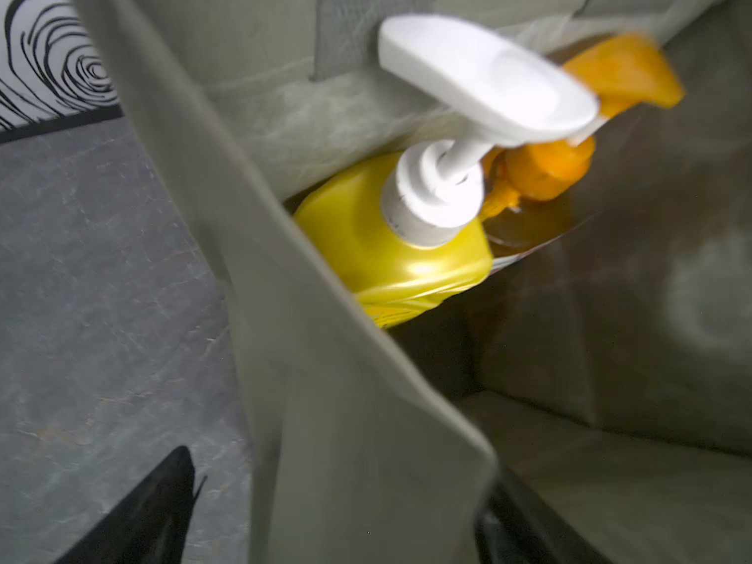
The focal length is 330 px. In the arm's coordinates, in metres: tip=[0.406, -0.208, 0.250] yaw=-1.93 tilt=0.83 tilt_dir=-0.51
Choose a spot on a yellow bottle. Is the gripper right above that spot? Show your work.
Yellow bottle: at (392, 227)
Where the gripper would land: (289, 416)
Error right in the picture ≈ 0.028 m
Error up in the picture ≈ 0.074 m
Picture right, in the arm's axes = (cos(yaw), sin(yaw)) = (cos(-1.93), sin(-1.93)) = (-0.352, -0.936)
Picture up, in the arm's axes = (-sin(yaw), cos(yaw)) = (0.936, -0.352)
Move = error right × picture right + error up × picture up = 0.028 × (-0.352, -0.936) + 0.074 × (0.936, -0.352) = (0.059, -0.052) m
Target = tip + move = (0.406, -0.208) + (0.059, -0.052) = (0.465, -0.260) m
Length of the move = √(0.059² + (-0.052)²) = 0.079 m
Lined up (within 0.02 m)? 0.079 ≥ 0.02, so no
